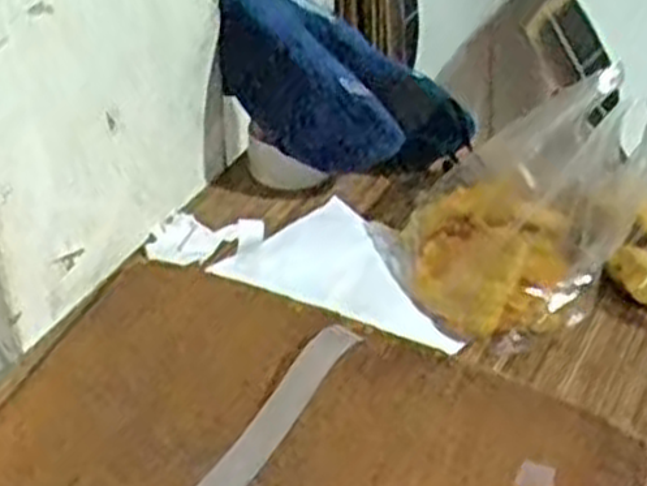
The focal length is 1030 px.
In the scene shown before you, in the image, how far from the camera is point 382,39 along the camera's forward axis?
1.529 meters

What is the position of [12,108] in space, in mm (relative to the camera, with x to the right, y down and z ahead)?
(-222, -96, 730)

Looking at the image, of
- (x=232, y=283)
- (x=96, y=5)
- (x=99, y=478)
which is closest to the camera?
(x=99, y=478)

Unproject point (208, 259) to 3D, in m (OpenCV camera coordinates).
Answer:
(-0.104, 0.015, 0.936)

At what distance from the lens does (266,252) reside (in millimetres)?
946

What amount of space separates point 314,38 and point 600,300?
34.8 centimetres

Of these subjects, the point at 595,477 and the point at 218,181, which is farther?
the point at 218,181

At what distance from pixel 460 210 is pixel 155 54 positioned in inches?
11.59

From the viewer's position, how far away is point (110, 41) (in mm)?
816

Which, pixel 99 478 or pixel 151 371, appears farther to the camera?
pixel 151 371

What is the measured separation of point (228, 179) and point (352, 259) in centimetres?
18.0

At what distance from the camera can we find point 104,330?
834mm

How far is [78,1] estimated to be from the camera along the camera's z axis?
76.4cm

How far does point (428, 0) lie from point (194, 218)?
3.371 ft

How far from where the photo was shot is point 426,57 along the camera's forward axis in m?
1.942

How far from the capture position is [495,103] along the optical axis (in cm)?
194.3

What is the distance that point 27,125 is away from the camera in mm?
753

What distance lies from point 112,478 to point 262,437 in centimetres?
10.9

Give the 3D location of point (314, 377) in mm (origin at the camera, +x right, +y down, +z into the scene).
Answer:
(-7, 100, 773)

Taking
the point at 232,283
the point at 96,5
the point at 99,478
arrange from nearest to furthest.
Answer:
1. the point at 99,478
2. the point at 96,5
3. the point at 232,283

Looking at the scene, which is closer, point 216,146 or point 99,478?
point 99,478

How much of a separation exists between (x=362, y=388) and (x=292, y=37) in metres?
0.340

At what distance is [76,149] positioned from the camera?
82.4 centimetres
